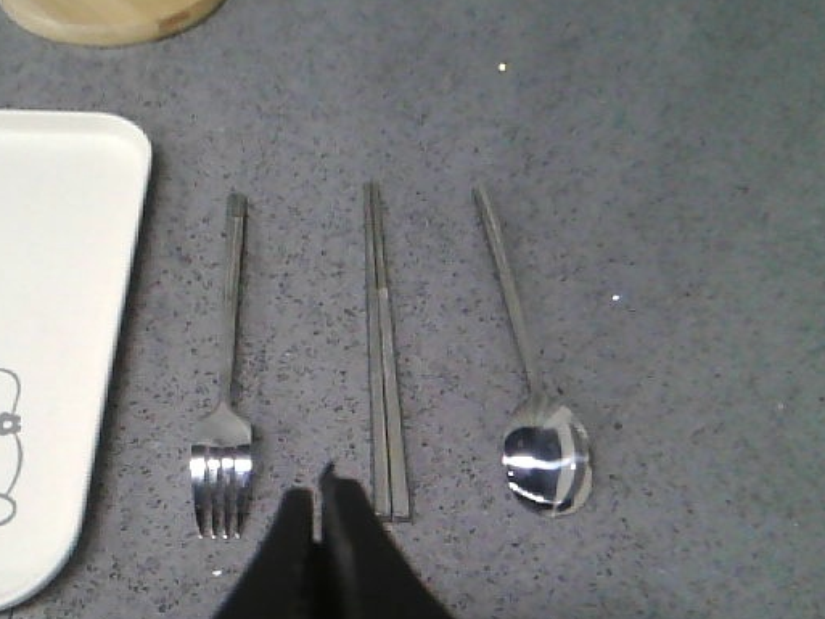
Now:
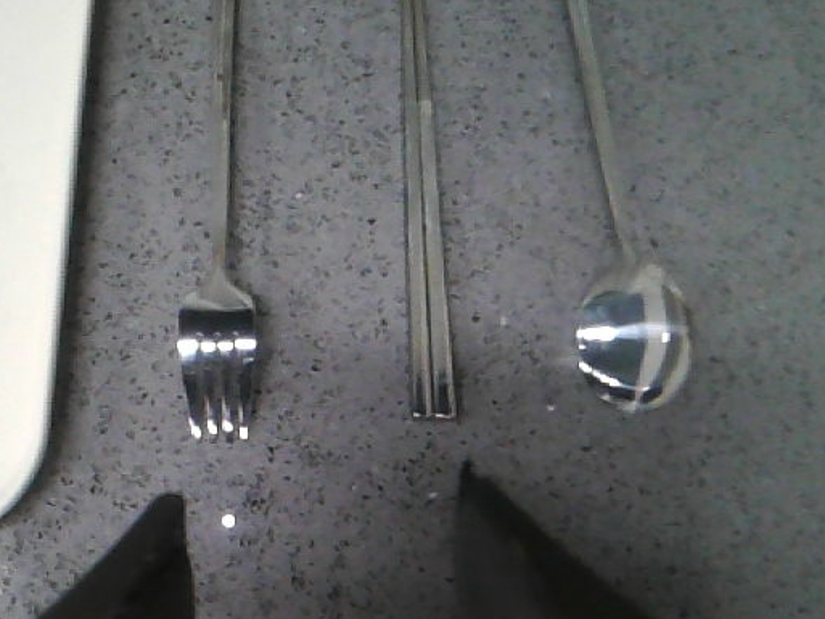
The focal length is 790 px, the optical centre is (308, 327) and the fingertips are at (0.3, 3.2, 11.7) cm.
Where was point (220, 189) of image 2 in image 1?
[227, 348]
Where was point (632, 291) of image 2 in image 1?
[546, 426]
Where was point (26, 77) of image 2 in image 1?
[85, 272]
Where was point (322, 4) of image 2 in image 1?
[307, 226]
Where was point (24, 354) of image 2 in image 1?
[66, 468]
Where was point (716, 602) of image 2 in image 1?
out of view
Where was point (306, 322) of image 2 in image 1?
[291, 445]
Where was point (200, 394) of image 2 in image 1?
[204, 499]
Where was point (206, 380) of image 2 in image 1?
[210, 488]
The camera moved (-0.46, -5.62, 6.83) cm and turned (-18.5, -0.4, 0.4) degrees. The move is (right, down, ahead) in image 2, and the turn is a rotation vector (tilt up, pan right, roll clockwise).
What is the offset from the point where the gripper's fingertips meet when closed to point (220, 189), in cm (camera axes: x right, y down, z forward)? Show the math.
Same point in image 1: (227, 348)
Lens distortion: small
With the camera's turn undone = (227, 348) rotated by (18.5, 0.4, -0.4) degrees = (228, 86)
Disparity in y = 86 − 189 = -103 px
Pixels from centre = 86 − 327 = -241 px
Depth = (focal length × move down − pixels from centre × move ahead) ÷ disparity = (790 × (-5.62) − (-241) × 6.83) ÷ (-103) = (-4439.8 − (-1646.03)) ÷ (-103) = -2793.77 ÷ (-103) = 27.1 cm
Right of the camera = (x − centre x) × depth ÷ focal length = (220 − 308) × 27.1 ÷ 790 = -3.0 cm
Down from the camera = (y − centre y) × depth ÷ focal length = (189 − 327) × 27.1 ÷ 790 = -4.7 cm
Offset = (right, down, depth) − fingertips = (-3.0, -4.7, 27.1) − (0.3, 3.2, 11.7) = (-3.3, -7.9, 15.4) cm
Would closing now pinch that exact spot? no
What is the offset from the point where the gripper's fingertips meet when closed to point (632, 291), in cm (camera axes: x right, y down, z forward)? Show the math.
Same point in image 1: (546, 426)
Lens distortion: small
With the camera's turn undone = (546, 426) rotated by (18.5, 0.4, -0.4) degrees = (555, 167)
Disparity in y = 167 − 291 = -124 px
Pixels from centre = 167 − 327 = -160 px
Depth = (focal length × move down − pixels from centre × move ahead) ÷ disparity = (790 × (-5.62) − (-160) × 6.83) ÷ (-124) = (-4439.8 − (-1092.8)) ÷ (-124) = -3347 ÷ (-124) = 27.0 cm
Right of the camera = (x − centre x) × depth ÷ focal length = (632 − 308) × 27.0 ÷ 790 = 11.1 cm
Down from the camera = (y − centre y) × depth ÷ focal length = (291 − 327) × 27.0 ÷ 790 = -1.2 cm
Offset = (right, down, depth) − fingertips = (11.1, -1.2, 27.0) − (0.3, 3.2, 11.7) = (10.8, -4.4, 15.3) cm
Would closing now pinch that exact spot? no
